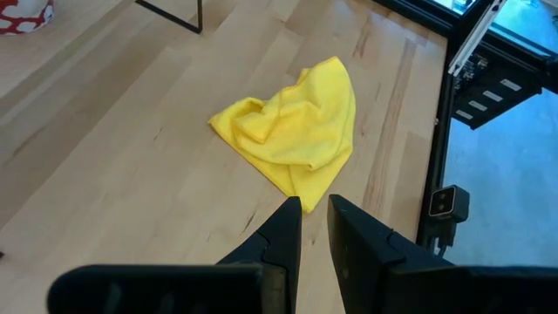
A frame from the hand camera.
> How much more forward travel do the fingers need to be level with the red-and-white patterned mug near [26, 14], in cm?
17.1 cm ahead.
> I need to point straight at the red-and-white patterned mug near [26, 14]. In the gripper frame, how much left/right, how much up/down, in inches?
To center the red-and-white patterned mug near [26, 14] on the tool axis, the gripper moves 9.0 in left and 3.6 in up.
